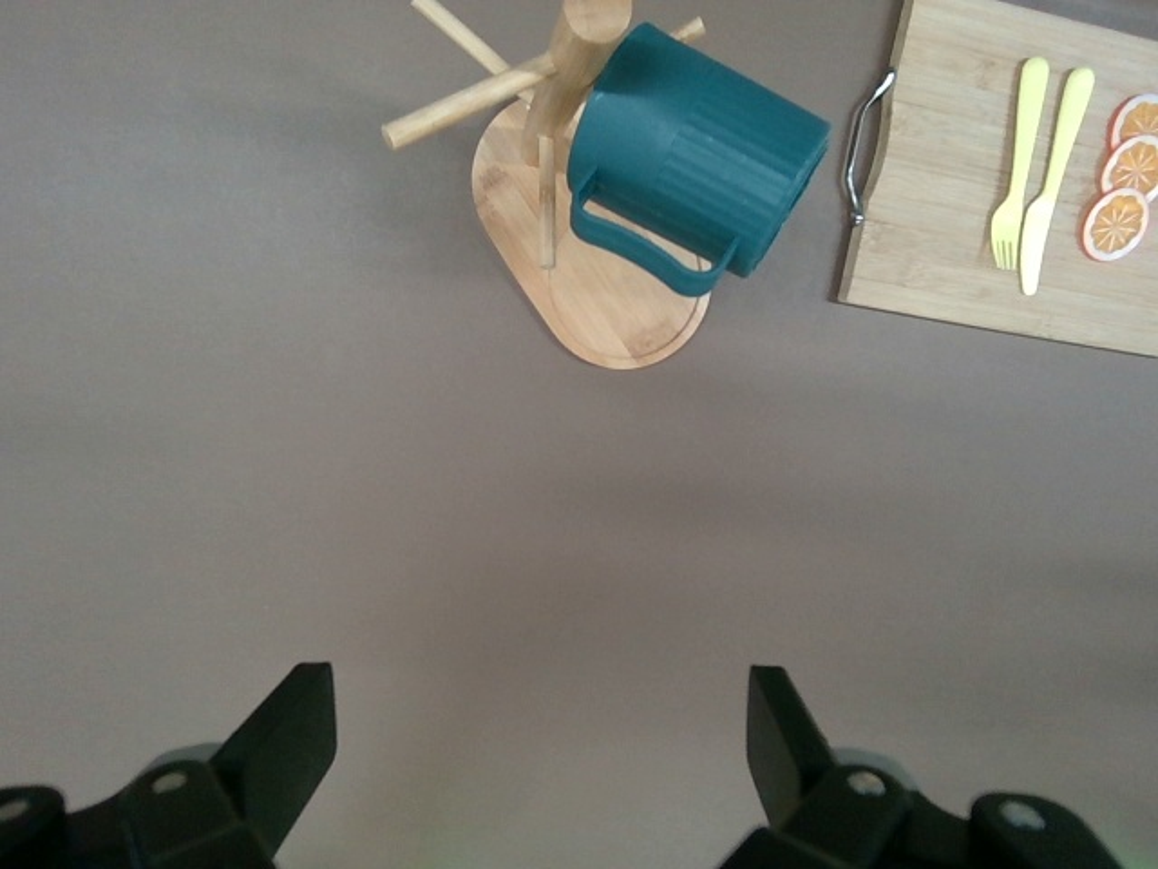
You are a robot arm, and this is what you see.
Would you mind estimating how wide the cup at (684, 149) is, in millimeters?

99 millimeters

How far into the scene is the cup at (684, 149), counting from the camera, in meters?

0.298 meters

